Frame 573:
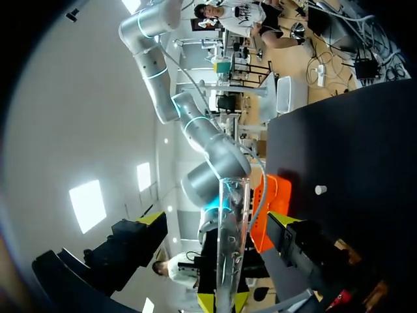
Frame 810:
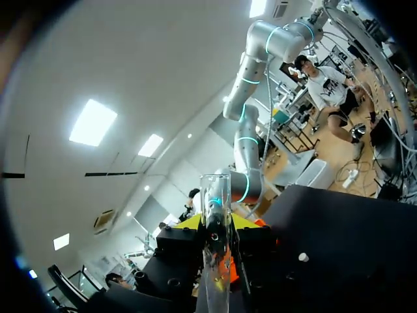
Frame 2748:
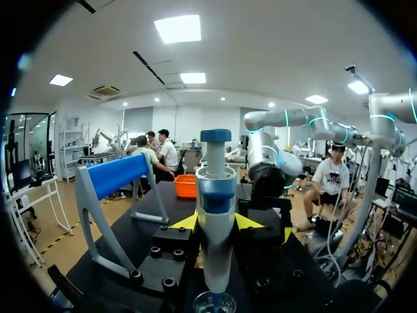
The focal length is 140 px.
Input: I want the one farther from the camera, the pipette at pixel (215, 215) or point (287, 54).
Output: Probably point (287, 54).
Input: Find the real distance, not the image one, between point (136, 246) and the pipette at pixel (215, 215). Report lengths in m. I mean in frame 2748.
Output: Straight line: 0.41 m.
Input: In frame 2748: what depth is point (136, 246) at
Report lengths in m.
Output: Its depth is about 0.32 m.
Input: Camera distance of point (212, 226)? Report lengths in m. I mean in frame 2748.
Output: Its depth is about 0.08 m.
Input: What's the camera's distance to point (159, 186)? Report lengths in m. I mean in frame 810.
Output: Its depth is about 5.36 m.
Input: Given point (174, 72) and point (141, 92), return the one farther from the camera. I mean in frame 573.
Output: It's point (174, 72).
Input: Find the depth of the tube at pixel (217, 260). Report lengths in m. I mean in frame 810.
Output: The tube at pixel (217, 260) sits about 0.09 m away.
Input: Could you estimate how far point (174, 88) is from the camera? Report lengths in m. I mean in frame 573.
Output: Somewhere near 4.84 m.
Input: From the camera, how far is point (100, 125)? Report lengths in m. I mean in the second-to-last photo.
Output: Approximately 1.30 m.
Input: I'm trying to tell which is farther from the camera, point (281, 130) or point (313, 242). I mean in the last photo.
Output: That would be point (281, 130).
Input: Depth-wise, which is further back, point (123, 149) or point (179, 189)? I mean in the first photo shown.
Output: Point (179, 189) sits farther back.
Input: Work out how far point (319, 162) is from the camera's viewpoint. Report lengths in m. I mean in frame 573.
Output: About 0.28 m from the camera.
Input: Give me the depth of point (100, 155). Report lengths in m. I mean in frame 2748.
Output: It's roughly 2.39 m from the lens.
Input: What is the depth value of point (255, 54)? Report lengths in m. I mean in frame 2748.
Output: 1.80 m, roughly.
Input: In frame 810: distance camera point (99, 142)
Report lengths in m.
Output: I'd estimate 1.53 m.
